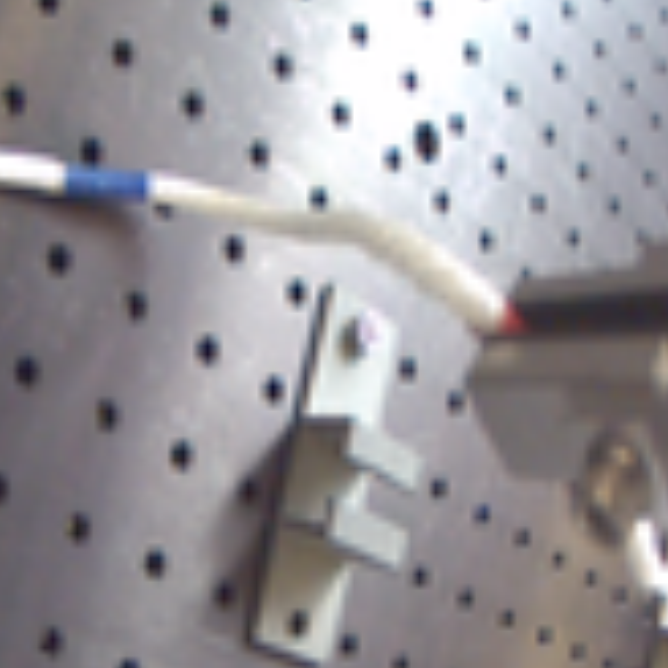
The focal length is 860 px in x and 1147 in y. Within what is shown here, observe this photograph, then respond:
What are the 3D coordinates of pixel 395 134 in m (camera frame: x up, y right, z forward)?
(0.052, 0.021, 0.295)

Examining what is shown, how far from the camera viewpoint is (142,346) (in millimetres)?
235

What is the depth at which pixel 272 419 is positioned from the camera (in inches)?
10.21

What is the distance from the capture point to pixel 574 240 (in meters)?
0.358

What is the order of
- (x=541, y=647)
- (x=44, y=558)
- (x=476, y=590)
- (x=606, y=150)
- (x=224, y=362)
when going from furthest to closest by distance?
(x=606, y=150)
(x=541, y=647)
(x=476, y=590)
(x=224, y=362)
(x=44, y=558)

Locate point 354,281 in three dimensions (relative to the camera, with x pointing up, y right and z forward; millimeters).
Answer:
(13, 7, 281)

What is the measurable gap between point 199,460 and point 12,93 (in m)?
0.094

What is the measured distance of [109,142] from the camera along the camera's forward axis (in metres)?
0.231

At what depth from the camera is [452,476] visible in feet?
0.996

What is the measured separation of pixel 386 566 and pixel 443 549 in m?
0.053

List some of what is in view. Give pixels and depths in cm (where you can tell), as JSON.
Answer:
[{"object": "cable", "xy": [289, 224]}, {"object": "fixture", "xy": [329, 501], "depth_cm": 24.1}]

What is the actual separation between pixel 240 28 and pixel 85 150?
5.6 cm

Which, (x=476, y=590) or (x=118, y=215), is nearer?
(x=118, y=215)

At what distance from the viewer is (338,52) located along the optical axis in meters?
0.281

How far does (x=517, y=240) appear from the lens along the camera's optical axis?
1.085 feet

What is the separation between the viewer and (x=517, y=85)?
0.335 m

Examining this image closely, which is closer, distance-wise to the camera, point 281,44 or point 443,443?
point 281,44

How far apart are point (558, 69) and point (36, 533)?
0.851ft
